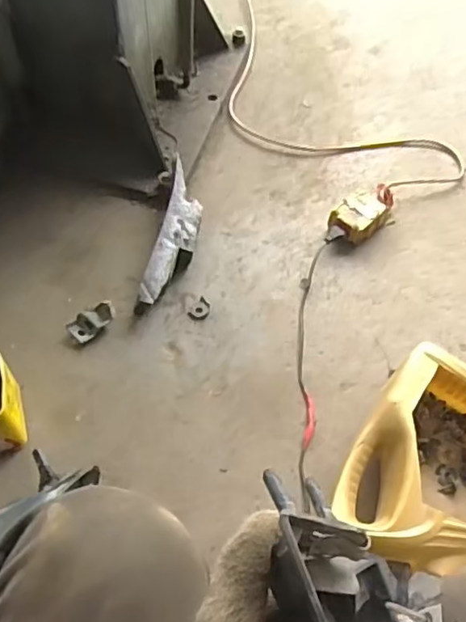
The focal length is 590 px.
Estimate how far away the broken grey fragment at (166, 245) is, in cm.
94.7
